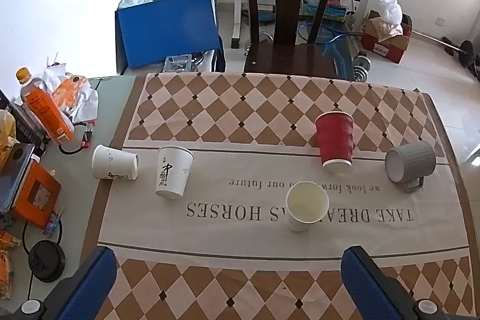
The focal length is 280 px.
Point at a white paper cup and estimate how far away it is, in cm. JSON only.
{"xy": [173, 159], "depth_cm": 52.0}
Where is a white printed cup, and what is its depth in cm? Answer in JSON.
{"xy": [110, 163], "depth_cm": 52.5}
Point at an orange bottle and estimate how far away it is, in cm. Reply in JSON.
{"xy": [60, 129], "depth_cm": 58.4}
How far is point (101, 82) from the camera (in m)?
0.738
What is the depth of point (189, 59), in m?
1.175
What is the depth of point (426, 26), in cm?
202.2
